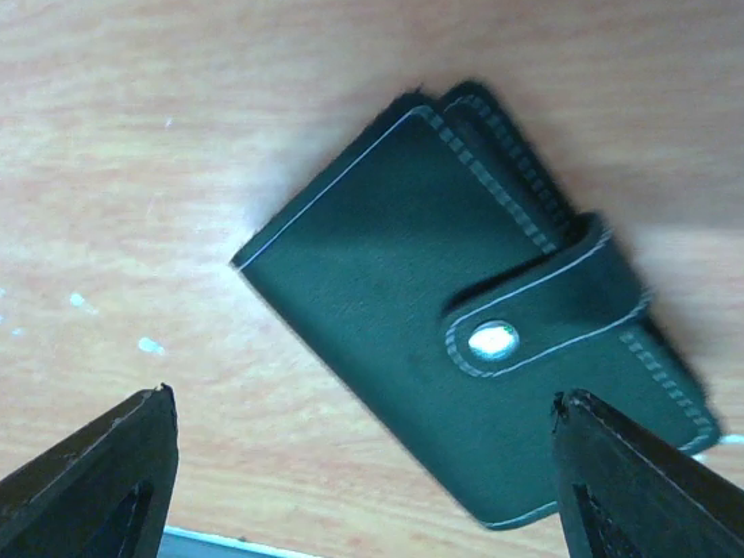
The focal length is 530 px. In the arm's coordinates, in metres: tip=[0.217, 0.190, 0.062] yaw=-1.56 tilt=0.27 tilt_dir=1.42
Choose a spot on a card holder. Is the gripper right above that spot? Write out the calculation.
Card holder: at (436, 268)
Going straight down, the gripper lands at: (400, 320)
Error right in the image ≈ 0.008 m
Error up in the image ≈ 0.015 m
Image right, in the arm's axes = (cos(yaw), sin(yaw)) = (cos(-1.56), sin(-1.56)) = (0.011, -1.000)
Image up, in the arm's axes = (-sin(yaw), cos(yaw)) = (1.000, 0.011)
Move = error right × image right + error up × image up = 0.008 × (0.011, -1.000) + 0.015 × (1.000, 0.011) = (0.015, -0.008) m
Goal = tip + move = (0.217, 0.190) + (0.015, -0.008) = (0.232, 0.182) m
Distance to move = √(0.015² + (-0.008)²) = 0.017 m
Lined up (within 0.02 m)? 0.017 < 0.02, so yes
